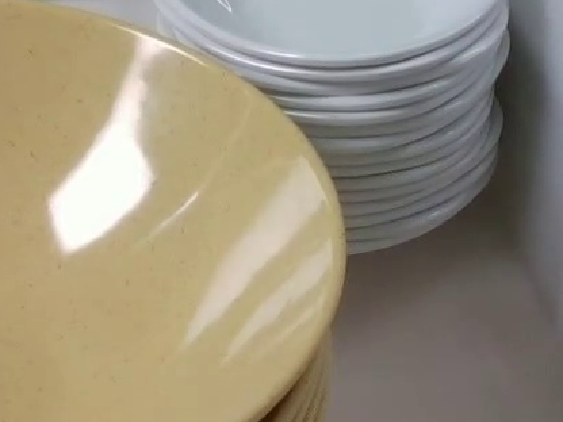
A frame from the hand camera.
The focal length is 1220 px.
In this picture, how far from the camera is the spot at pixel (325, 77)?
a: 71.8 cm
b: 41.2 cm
b: 41.2 cm
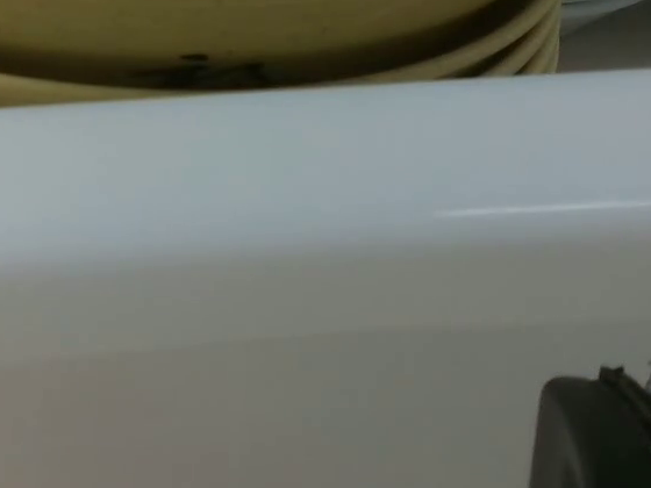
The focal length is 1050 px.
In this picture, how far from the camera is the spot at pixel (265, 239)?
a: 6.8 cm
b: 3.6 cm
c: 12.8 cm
c: 12.8 cm
